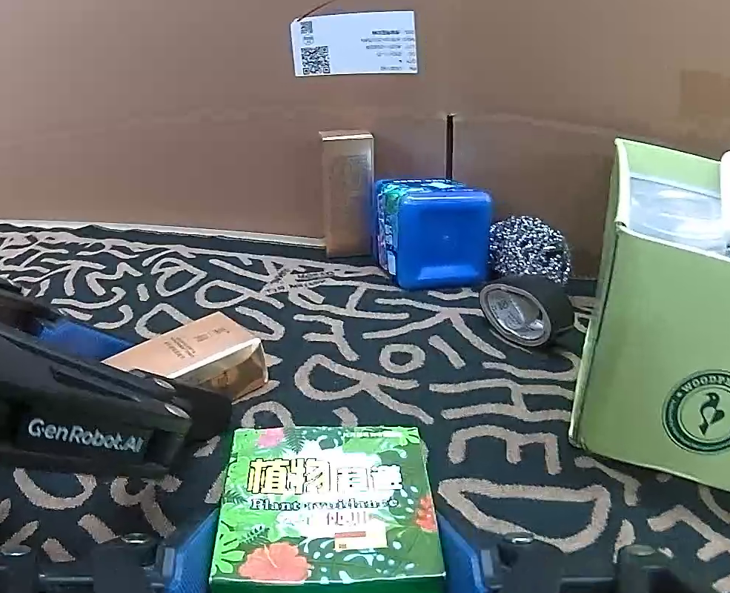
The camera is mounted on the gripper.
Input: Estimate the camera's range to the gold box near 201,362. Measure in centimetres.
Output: 19.9 centimetres.
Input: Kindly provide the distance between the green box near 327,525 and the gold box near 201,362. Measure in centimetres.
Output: 9.8 centimetres.
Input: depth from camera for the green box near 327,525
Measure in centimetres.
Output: 12.1 centimetres.
